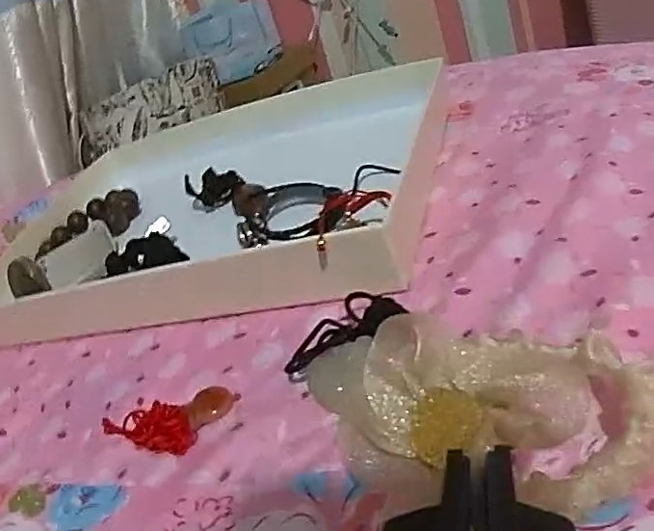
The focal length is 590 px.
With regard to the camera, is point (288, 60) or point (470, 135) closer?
point (470, 135)

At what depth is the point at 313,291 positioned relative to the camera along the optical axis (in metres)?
0.263

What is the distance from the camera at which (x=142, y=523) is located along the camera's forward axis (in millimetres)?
191

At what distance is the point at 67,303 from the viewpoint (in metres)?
0.314

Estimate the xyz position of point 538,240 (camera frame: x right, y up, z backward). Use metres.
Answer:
(0.089, 0.011, -0.241)

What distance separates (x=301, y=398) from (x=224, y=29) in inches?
41.85

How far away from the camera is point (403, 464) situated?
136mm

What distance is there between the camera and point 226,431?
0.218m

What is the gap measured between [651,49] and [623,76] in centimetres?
8.7

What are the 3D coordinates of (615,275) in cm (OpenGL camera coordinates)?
(10.8, -0.3, -20.6)

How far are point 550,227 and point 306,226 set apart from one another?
126 millimetres

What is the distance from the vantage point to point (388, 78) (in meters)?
0.440

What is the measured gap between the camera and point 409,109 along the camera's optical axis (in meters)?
0.439

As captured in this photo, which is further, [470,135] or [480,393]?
[470,135]

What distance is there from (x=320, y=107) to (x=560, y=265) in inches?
11.50

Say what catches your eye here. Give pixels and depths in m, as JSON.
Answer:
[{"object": "red tasselled charm", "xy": [173, 423], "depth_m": 0.228}, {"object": "cream fabric hair scrunchie", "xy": [520, 395], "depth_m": 0.131}, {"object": "tray", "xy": [163, 316], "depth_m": 0.299}]

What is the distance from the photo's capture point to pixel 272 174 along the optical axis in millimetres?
420

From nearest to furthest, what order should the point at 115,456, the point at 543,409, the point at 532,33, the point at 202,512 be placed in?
the point at 543,409
the point at 202,512
the point at 115,456
the point at 532,33
